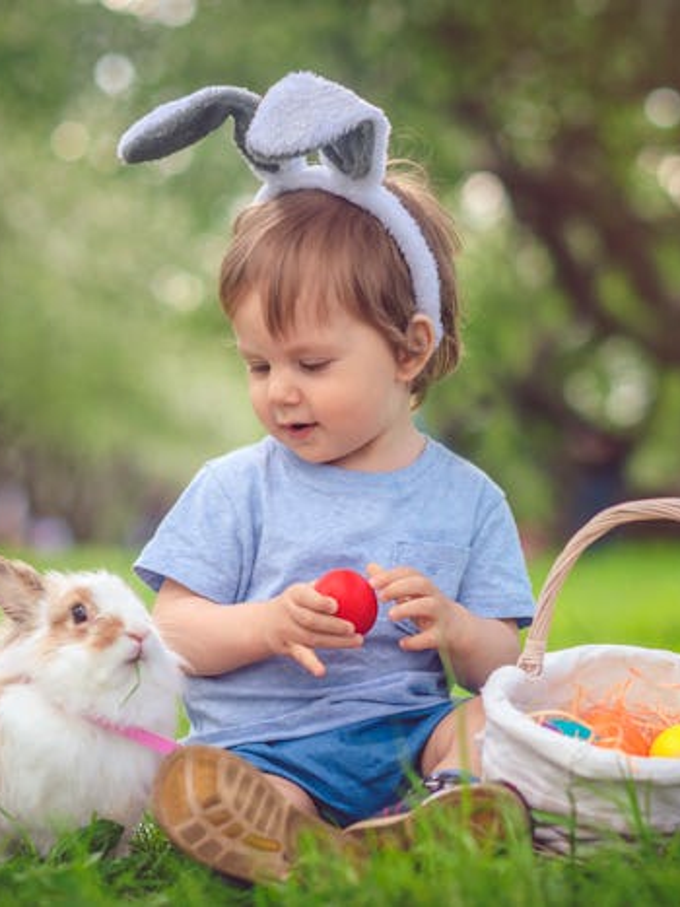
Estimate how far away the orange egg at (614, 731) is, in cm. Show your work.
Endpoints: (582, 716), (655, 734)
Actual span: about 16.1 cm
Apparent span = sqrt((655 - 582)^2 + (734 - 716)^2) = 75 px
Focal length: about 1210 px
Depth = focal length * actual span / apparent span = 1210 * 16.1 / 75 = 259.7 cm
